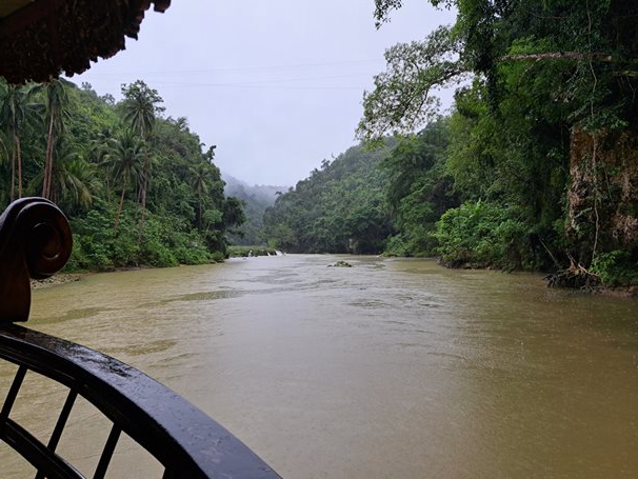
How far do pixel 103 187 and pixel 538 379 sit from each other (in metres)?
26.7

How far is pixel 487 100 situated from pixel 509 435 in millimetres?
8091

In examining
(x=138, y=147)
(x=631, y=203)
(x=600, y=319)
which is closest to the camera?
(x=600, y=319)

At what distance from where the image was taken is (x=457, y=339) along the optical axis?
5.17 metres

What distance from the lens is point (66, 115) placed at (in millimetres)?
20100

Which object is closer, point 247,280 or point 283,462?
point 283,462

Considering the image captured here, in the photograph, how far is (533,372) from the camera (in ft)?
12.5

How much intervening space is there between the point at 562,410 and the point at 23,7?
3604 millimetres

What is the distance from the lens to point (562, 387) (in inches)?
135

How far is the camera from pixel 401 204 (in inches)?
1200

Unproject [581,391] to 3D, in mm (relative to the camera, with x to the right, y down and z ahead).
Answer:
(2098, 1210, 3339)

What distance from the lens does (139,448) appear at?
2.58m

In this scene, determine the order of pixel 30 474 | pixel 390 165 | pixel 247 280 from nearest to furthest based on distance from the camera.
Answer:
pixel 30 474 < pixel 247 280 < pixel 390 165

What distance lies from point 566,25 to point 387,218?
36.4 m

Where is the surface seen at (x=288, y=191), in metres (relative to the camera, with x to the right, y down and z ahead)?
(-4.91, -7.94, 68.78)

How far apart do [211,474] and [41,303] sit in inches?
411

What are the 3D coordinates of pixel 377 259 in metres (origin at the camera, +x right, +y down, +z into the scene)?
(4.16, 1.42, 29.85)

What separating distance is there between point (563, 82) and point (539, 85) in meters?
0.39

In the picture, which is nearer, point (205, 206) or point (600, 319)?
point (600, 319)

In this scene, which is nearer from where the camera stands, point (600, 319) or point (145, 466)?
point (145, 466)

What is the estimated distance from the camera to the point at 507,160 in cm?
1217

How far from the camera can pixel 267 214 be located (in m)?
63.2

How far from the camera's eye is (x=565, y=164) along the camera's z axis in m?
9.88
